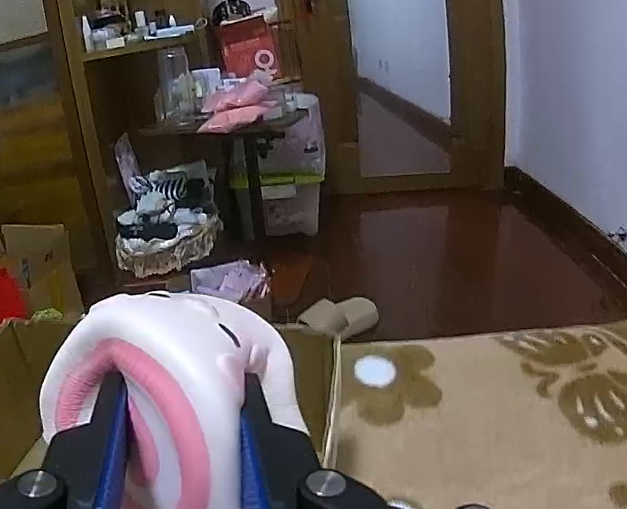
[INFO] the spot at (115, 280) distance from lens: 135.9 centimetres
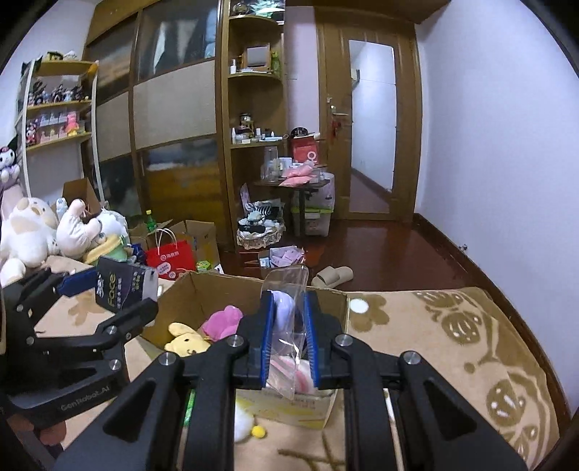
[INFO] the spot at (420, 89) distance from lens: 135.6 centimetres
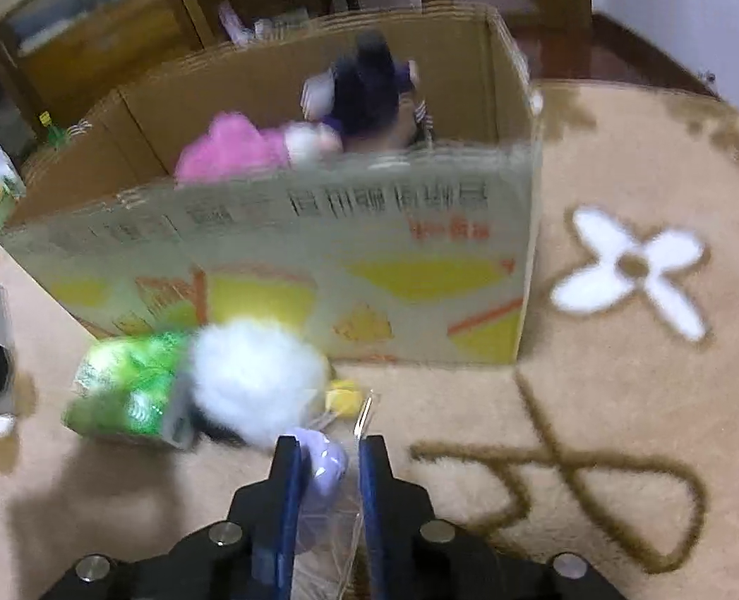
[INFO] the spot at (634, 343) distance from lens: 17.5 centimetres
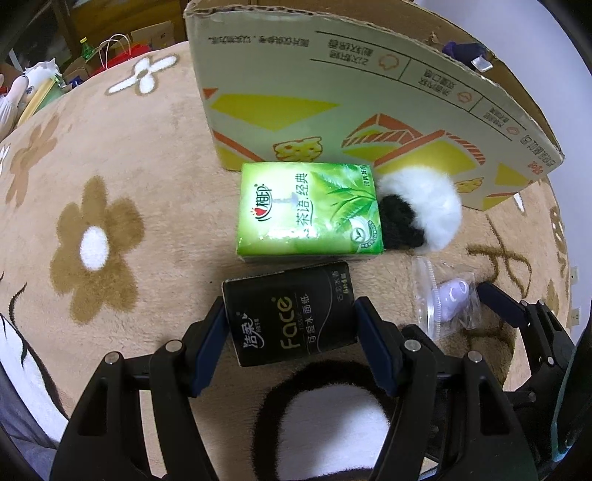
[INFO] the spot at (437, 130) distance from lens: 8.7 centimetres
